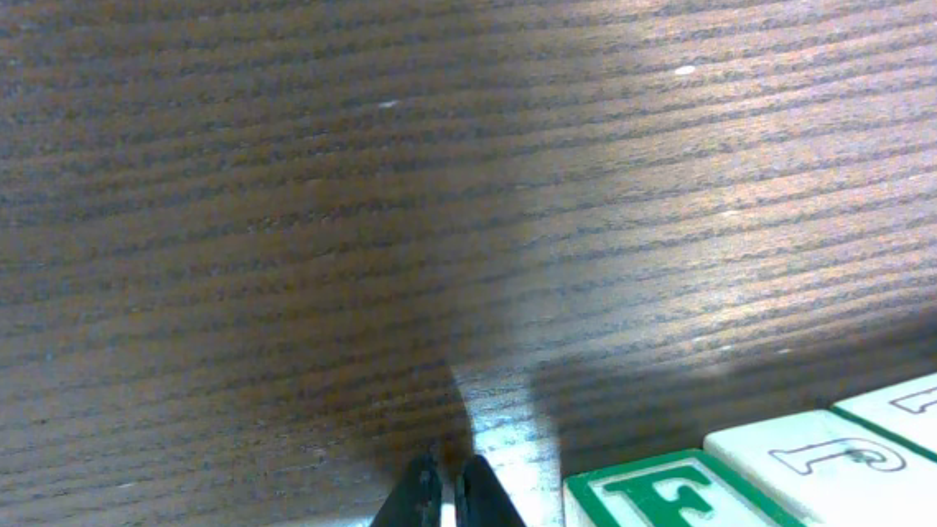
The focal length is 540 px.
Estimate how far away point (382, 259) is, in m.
0.09
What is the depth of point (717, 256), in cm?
9.8
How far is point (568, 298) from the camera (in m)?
0.09
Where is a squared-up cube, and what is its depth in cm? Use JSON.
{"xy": [672, 524], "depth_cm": 8.5}
